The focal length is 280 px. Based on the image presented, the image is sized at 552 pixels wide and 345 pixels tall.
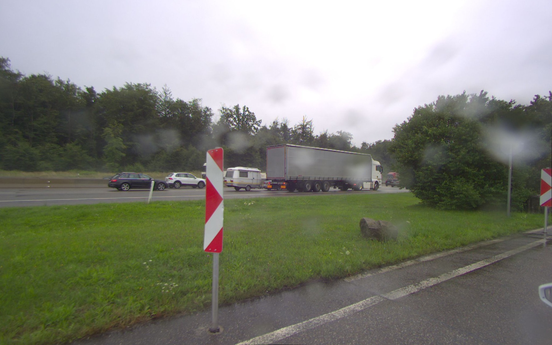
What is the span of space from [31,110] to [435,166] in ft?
303

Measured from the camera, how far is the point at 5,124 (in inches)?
2680

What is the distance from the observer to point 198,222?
26.8ft

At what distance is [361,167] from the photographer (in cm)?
3184

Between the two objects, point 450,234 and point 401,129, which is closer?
point 450,234

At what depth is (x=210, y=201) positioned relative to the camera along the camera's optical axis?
282cm

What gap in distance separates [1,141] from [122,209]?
69639mm

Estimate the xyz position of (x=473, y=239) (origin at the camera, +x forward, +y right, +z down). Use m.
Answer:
(6.67, 4.60, 1.47)

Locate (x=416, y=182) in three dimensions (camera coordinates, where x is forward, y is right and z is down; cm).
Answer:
(1406, 688, 40)

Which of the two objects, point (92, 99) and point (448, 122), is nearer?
point (448, 122)

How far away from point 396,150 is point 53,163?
75202 millimetres

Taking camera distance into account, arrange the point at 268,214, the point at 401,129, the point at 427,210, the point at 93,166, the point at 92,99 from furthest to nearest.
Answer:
1. the point at 92,99
2. the point at 93,166
3. the point at 401,129
4. the point at 427,210
5. the point at 268,214

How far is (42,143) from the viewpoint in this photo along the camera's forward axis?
221 feet

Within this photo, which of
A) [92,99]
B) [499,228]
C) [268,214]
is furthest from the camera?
[92,99]

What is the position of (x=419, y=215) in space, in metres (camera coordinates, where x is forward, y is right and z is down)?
(9.70, 4.85, 1.34)

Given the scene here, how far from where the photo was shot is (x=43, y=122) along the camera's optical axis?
2787 inches

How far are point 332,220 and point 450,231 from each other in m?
2.87

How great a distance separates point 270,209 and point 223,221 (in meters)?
3.63

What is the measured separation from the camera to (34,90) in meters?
70.7

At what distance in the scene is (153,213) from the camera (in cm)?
1014

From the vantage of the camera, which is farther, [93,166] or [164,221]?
[93,166]

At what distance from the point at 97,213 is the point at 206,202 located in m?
8.65

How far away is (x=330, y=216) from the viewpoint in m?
8.81
